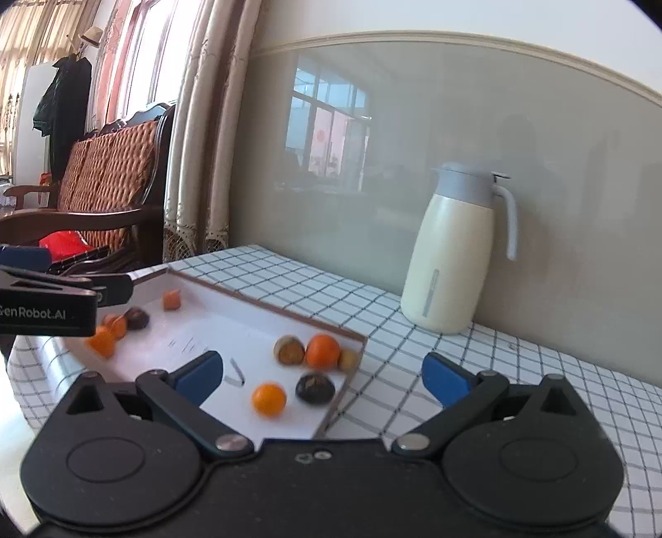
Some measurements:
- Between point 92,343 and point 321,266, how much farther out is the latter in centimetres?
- About 46.3 cm
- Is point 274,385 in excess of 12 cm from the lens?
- Yep
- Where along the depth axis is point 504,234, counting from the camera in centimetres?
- About 50.1 cm
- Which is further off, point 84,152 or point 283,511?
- Point 84,152
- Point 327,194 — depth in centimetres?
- About 68.7 cm
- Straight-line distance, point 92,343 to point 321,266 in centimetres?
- About 54.0 cm
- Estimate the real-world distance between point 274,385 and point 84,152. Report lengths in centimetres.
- About 194.0 cm
